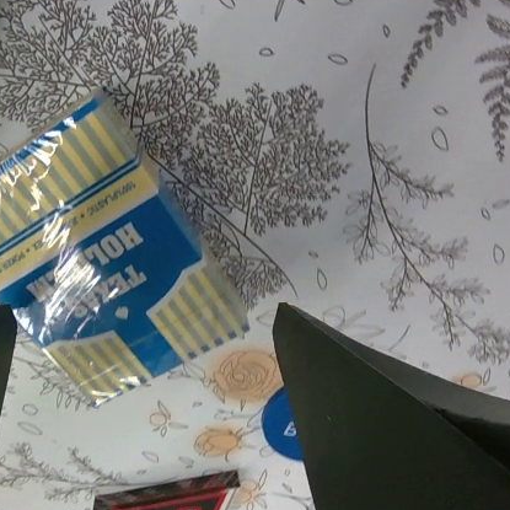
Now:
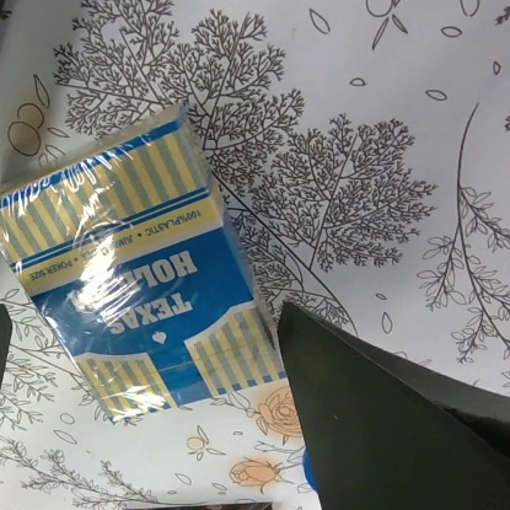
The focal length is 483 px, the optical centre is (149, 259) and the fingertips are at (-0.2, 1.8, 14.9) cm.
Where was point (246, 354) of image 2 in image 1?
[207, 314]
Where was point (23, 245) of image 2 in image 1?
out of view
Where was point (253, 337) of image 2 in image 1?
[210, 296]
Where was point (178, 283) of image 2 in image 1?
[128, 256]
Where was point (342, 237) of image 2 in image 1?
[270, 201]
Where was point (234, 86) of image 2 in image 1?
[153, 64]
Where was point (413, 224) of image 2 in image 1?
[333, 182]
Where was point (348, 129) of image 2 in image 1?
[263, 97]
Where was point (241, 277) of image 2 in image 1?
[186, 239]
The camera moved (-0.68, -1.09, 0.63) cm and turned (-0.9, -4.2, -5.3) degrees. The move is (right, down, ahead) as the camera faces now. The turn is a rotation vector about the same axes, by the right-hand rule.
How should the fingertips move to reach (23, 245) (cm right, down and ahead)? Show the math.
Match in image 1: out of view, so can't triangulate
Estimated depth: about 14.3 cm
Right of the camera = (x - centre x) * depth / focal length = (23 - 149) * 14.3 / 483 = -3.7 cm
Down from the camera = (y - centre y) * depth / focal length = (245 - 259) * 14.3 / 483 = -0.4 cm
From the fingertips = (right, down, depth) - fingertips = (-3.7, -0.4, 14.3) - (-0.2, 1.8, 14.9) = (-3.5, -2.2, -0.6) cm
Between the fingers? no
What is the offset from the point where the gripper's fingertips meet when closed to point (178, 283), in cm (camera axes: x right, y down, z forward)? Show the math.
Match in image 1: (128, 256)
Lens distortion: small
With the camera's turn undone = (128, 256) rotated by (0.9, 4.2, 5.3) degrees = (164, 248)
Shift in y = 248 - 283 = -35 px
Pixels from centre = 248 - 259 = -11 px
Depth = (focal length * move down - pixels from centre * move ahead) / shift = (483 * (-1.09) - (-11) * 0.63) / (-35) = (-526.47 - (-6.93)) / (-35) = -519.54 / (-35) = 14.8 cm
Right of the camera = (x - centre x) * depth / focal length = (178 - 149) * 14.8 / 483 = 0.9 cm
Down from the camera = (y - centre y) * depth / focal length = (283 - 259) * 14.8 / 483 = 0.7 cm
From the fingertips = (right, down, depth) - fingertips = (0.9, 0.7, 14.8) - (-0.2, 1.8, 14.9) = (1.1, -1.1, -0.1) cm
Between the fingers? maybe
